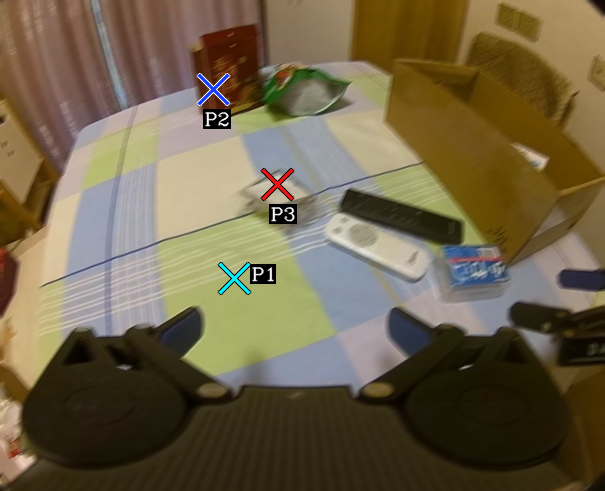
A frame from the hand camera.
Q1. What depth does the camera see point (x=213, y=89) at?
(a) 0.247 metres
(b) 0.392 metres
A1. b

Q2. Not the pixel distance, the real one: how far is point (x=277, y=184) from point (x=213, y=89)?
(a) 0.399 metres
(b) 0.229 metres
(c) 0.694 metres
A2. b

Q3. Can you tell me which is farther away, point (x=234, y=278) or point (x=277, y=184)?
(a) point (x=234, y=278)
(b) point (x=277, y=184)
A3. b

